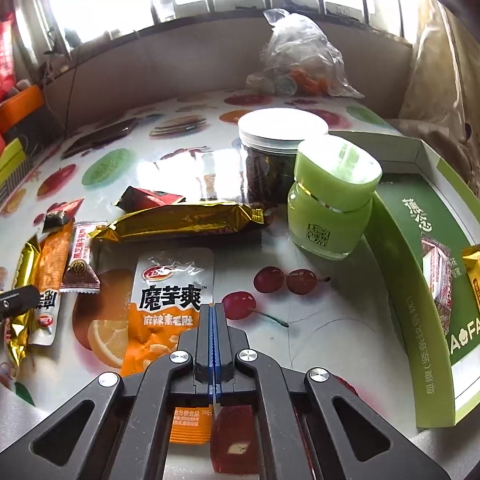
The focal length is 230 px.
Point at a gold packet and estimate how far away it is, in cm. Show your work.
Position in the image: (208, 217)
Endpoints: (175, 204), (178, 236)
Apparent span = √((178 - 175)² + (236 - 204)²) = 32 px
True span ≈ 2.2 cm
Distance from the camera = focal length · true span / apparent span = 230 · 2.2 / 32 = 15.8 cm
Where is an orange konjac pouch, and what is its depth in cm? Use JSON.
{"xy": [172, 282], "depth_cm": 14.7}
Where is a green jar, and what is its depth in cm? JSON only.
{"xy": [337, 175], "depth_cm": 9.3}
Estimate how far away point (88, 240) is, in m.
0.17
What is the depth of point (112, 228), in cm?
15.8
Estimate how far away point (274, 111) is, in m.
0.16
